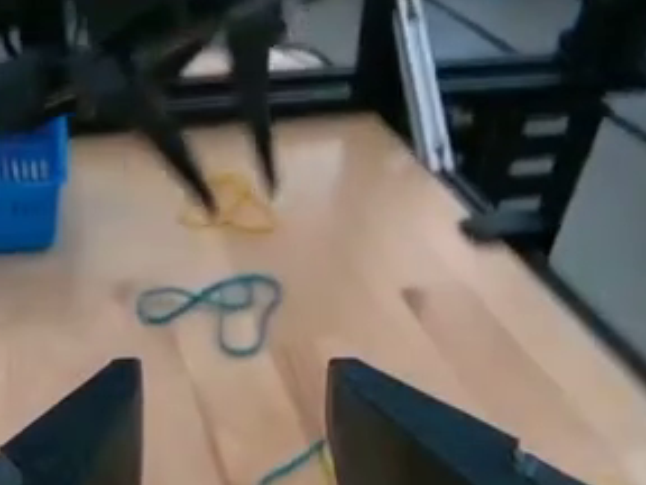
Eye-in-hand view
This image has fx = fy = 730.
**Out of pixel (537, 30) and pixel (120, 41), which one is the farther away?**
Pixel (537, 30).

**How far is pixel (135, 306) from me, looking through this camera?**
42.0 cm.

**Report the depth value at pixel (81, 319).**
40.3 cm.

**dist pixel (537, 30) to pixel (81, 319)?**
326.5 cm.

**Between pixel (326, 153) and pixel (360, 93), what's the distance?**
9.1 cm.

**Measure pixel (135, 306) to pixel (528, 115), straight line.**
45.7 cm.

